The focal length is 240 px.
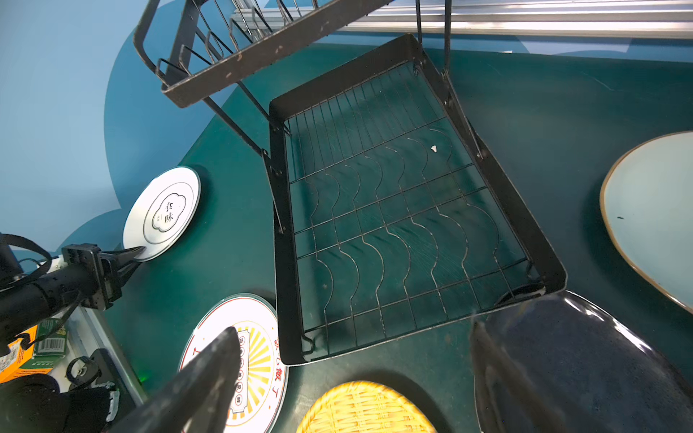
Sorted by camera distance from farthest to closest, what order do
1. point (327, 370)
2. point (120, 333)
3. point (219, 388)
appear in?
point (120, 333), point (327, 370), point (219, 388)

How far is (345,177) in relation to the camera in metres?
0.405

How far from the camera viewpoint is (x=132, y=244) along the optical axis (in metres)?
0.503

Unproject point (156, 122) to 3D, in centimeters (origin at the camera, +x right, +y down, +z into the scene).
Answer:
(-44.9, -16.4, 56.6)

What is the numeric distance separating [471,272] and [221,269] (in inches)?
15.39

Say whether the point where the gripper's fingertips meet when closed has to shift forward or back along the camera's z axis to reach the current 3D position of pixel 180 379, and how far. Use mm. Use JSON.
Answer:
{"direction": "back", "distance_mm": 28}

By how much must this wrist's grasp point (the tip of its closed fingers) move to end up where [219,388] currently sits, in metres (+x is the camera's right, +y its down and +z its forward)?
(-0.041, 0.008, -0.014)

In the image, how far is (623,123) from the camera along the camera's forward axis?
0.306 meters

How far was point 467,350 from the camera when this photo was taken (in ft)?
0.866

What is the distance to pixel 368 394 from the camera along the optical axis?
263mm

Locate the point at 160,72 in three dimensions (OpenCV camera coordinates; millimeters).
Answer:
(-159, -99, 205)

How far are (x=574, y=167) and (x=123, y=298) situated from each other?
30.37 inches

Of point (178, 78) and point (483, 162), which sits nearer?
point (178, 78)

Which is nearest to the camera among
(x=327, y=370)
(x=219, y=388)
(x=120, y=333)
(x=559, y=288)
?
(x=219, y=388)

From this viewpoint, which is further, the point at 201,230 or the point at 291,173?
the point at 201,230

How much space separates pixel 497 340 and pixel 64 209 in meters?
0.757

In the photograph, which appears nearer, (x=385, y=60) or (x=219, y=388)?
(x=219, y=388)

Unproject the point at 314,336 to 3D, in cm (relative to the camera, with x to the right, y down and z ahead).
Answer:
(-4.5, 17.1, 32.1)

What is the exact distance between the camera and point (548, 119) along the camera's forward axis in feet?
1.119

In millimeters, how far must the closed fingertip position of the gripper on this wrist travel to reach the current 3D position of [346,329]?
239

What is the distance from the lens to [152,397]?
0.062 metres

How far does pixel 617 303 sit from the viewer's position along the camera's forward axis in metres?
0.241

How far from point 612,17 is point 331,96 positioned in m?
0.397

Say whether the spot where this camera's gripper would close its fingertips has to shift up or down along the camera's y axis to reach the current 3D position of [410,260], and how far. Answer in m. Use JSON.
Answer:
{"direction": "down", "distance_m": 0.025}

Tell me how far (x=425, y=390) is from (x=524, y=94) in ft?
1.318

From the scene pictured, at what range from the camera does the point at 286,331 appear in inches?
10.94

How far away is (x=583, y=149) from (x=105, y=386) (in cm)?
75.0
